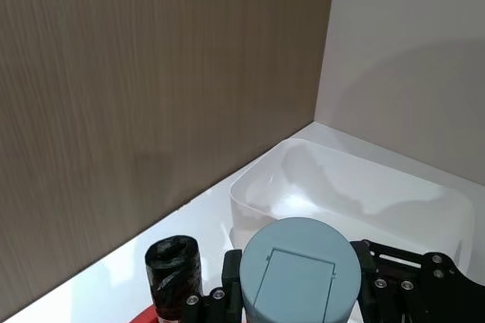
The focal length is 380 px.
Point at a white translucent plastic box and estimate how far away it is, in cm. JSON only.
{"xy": [373, 202], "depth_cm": 60.3}
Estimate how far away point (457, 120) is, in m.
0.747
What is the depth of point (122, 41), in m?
0.434
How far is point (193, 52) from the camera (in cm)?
53.3
